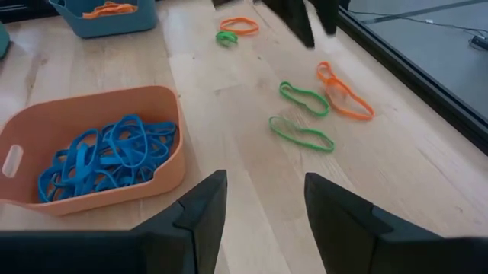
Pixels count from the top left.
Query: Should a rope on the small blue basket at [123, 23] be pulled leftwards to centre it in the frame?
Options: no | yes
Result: no
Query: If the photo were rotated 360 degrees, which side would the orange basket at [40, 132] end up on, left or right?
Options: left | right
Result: left
